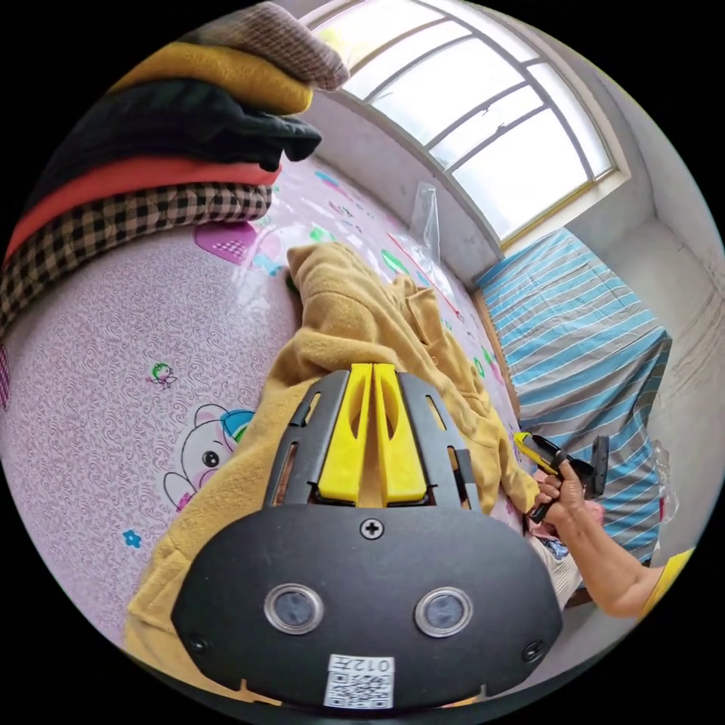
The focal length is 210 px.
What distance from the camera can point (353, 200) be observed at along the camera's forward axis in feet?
2.604

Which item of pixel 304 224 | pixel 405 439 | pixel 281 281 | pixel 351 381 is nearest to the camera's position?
pixel 405 439

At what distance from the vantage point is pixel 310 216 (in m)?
0.445

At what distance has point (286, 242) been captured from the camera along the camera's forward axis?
0.331 metres

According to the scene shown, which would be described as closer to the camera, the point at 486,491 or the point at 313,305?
the point at 313,305

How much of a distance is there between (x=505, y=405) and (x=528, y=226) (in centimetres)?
165.5

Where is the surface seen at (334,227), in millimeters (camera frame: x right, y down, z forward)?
(-81, -378, 497)

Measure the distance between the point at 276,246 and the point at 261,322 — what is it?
17.2 centimetres

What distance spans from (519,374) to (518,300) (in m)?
0.560

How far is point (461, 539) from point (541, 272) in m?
1.739

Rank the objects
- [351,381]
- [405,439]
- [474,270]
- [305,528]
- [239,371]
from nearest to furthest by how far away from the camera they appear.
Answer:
[305,528] → [405,439] → [351,381] → [239,371] → [474,270]

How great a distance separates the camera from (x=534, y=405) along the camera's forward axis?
86.5 centimetres

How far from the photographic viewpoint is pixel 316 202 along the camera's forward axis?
516 mm

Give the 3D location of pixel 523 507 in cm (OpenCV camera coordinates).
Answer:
(49.9, 43.5, 45.9)

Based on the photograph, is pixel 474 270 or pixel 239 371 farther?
pixel 474 270

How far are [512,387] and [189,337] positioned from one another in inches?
51.52

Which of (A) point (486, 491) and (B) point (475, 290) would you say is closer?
(A) point (486, 491)

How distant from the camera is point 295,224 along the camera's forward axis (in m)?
0.382

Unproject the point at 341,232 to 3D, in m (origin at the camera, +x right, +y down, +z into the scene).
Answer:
(-0.062, -0.373, 0.513)

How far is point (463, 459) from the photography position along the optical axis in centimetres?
7.1

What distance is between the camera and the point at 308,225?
0.415 meters

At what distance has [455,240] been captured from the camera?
137.4 centimetres
